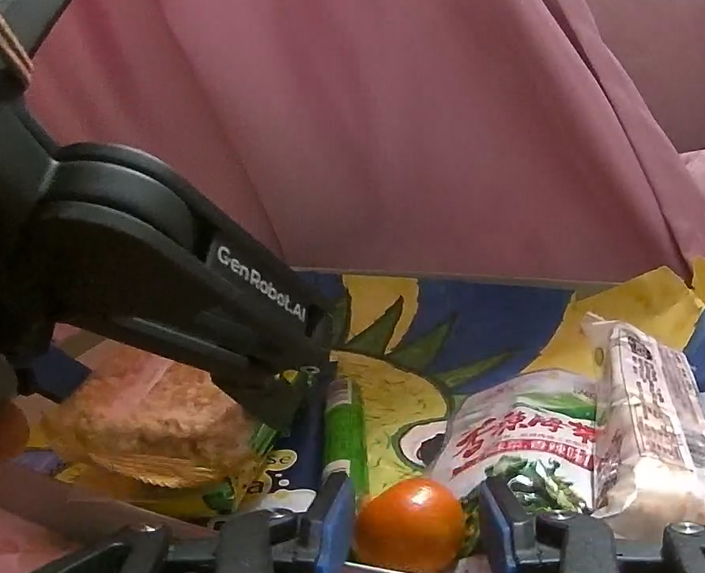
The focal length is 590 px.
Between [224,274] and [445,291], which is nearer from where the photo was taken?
[224,274]

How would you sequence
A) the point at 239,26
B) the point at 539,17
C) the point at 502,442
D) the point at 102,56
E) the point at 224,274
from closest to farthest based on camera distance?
the point at 224,274
the point at 502,442
the point at 539,17
the point at 239,26
the point at 102,56

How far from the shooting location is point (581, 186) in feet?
1.187

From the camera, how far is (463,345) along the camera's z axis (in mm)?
339

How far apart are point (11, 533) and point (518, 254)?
13.84 inches

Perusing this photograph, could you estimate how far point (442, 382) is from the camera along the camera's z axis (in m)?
0.306

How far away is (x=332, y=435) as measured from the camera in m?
0.235

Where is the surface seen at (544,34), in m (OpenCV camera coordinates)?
(0.110, -0.154, 0.320)

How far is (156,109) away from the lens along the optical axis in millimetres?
419

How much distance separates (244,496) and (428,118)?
0.986 ft

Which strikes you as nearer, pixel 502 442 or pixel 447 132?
pixel 502 442

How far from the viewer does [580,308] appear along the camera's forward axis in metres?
0.334

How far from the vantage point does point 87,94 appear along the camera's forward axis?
1.333 ft

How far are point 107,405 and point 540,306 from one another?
0.251 m

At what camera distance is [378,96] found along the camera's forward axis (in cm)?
41.9

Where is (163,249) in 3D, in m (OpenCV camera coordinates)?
(-0.036, -0.008, 0.109)

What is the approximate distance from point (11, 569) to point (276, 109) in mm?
323

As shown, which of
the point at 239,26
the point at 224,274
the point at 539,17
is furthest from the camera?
the point at 239,26

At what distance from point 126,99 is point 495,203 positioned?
0.287 m

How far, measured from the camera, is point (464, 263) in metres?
0.424

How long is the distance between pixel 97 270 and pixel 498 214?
1.094 ft

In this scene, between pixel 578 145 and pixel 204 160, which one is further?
pixel 204 160

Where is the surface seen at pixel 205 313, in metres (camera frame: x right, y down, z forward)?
(-0.032, 0.005, 0.128)
